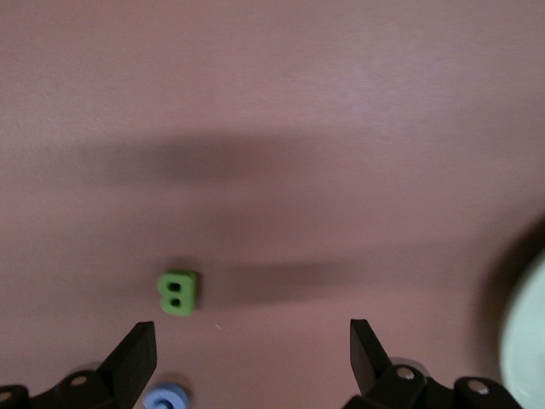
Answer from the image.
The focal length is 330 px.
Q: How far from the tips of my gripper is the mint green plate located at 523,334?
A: 19.3 cm
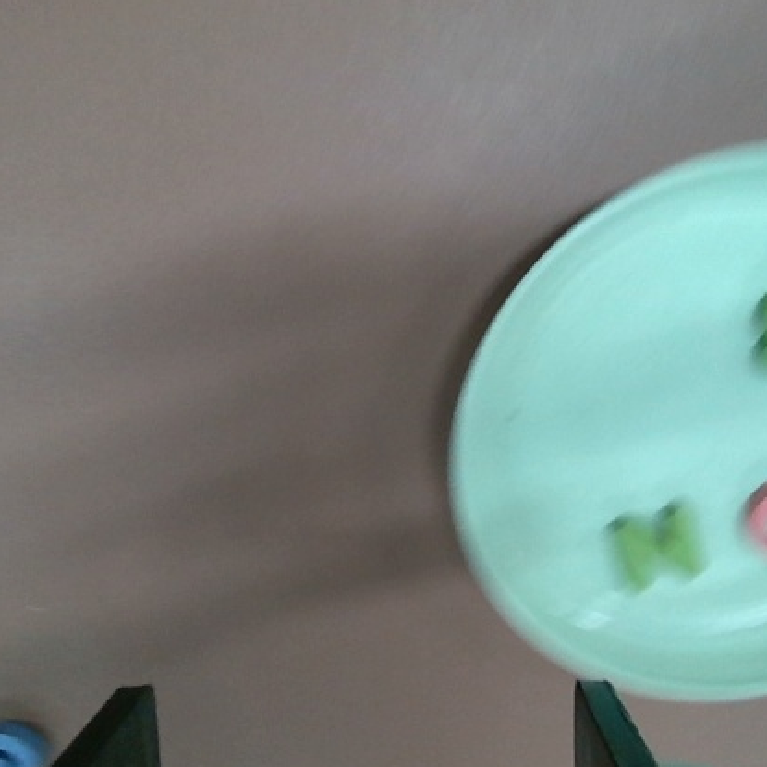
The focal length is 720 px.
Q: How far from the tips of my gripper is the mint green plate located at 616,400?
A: 14.8 cm
